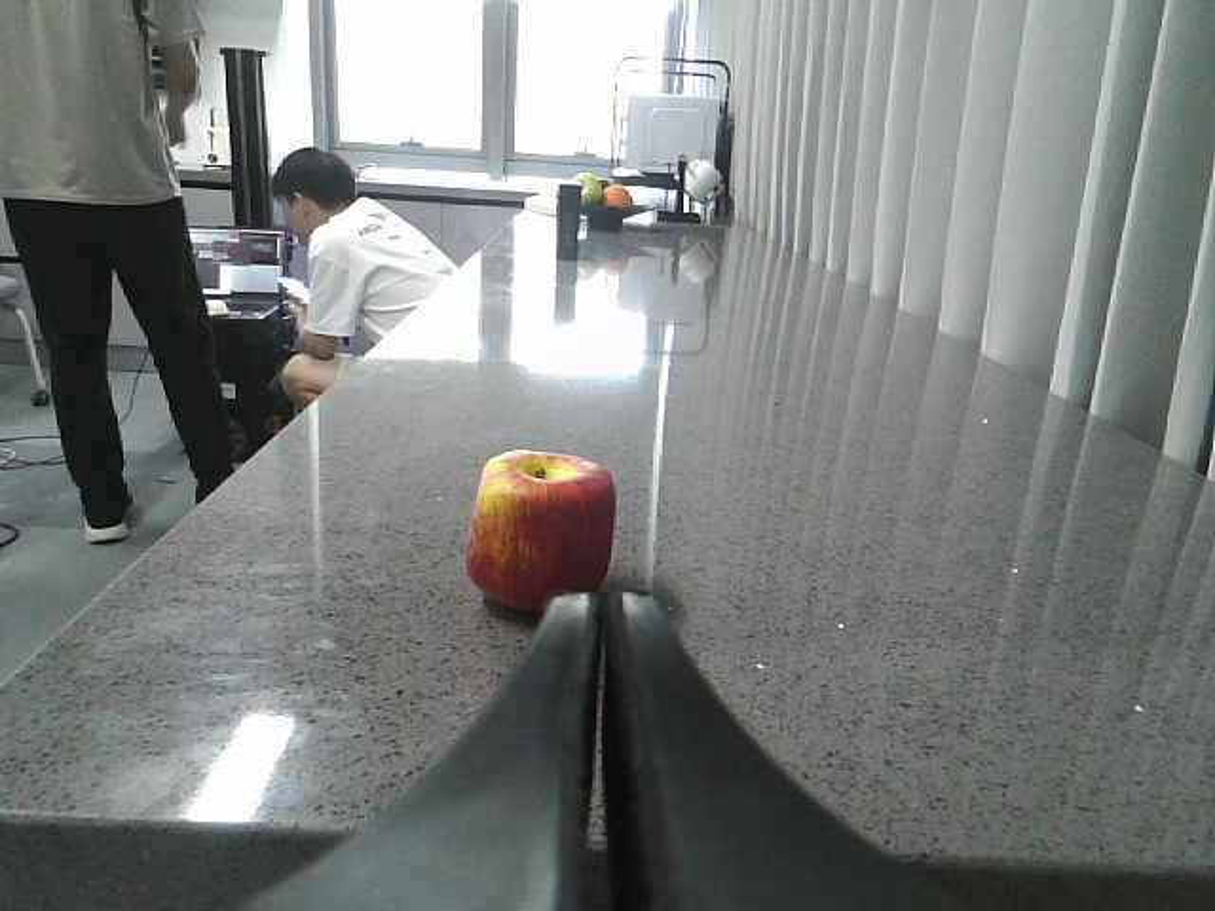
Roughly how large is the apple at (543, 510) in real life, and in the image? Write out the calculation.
Actual size ~ 7.3 cm
Edge pixels: (530, 609), (552, 453)
Size in the image = sqrt((552 - 530)**2 + (609 - 453)**2) = 158 px
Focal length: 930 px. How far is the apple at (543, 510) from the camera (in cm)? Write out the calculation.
Distance = focal length * actual size / size in the image = 930 * 7.3 / 158 = 43.0 cm
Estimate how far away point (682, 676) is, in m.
0.099
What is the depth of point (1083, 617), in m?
0.459
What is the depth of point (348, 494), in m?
0.556
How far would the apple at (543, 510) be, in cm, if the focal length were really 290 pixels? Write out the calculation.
Distance = focal length * actual size / size in the image = 290 * 7.3 / 158 = 13.4 cm
